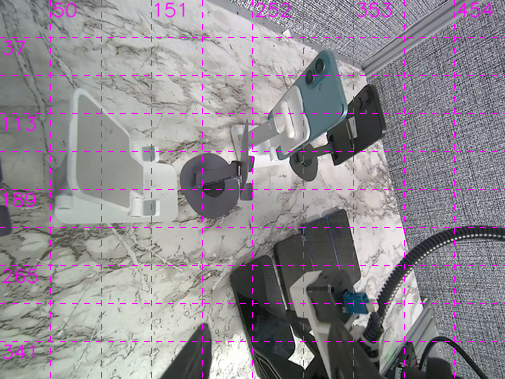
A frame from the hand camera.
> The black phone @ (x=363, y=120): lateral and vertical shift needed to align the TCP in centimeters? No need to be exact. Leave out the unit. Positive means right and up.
(14, 4)
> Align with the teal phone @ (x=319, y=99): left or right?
right
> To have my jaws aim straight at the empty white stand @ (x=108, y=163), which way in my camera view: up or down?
up
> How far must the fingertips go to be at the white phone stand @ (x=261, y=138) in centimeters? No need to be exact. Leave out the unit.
26
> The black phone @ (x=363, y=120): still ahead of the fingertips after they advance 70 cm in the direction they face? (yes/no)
no
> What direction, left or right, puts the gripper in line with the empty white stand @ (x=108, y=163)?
left
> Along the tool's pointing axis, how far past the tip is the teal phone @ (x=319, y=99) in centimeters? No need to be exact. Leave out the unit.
22
